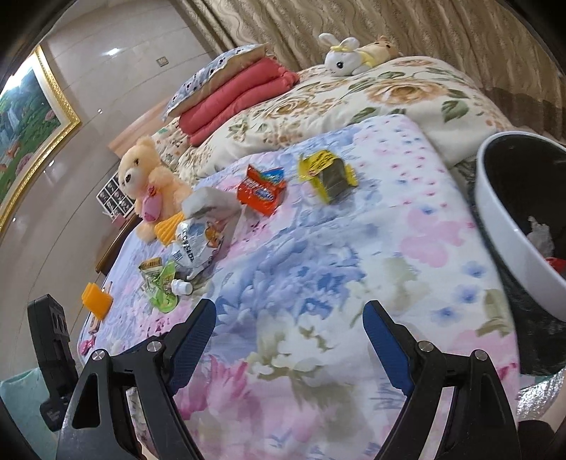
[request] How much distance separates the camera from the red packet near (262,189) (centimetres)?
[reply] 27.3
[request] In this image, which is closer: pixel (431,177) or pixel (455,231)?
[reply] pixel (455,231)
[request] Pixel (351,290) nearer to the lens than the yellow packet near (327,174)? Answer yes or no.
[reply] Yes.
